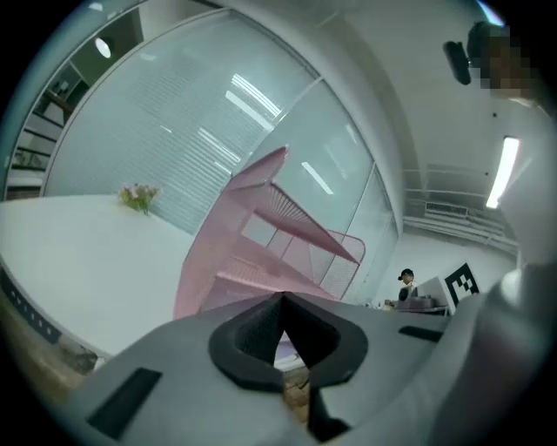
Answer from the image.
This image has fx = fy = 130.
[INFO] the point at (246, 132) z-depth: 62.8 centimeters
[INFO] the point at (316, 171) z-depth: 90.7 centimeters
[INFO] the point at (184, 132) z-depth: 48.3 centimeters
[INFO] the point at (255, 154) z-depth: 67.9 centimeters
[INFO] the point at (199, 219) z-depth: 60.8 centimeters
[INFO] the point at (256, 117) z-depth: 63.0 centimeters
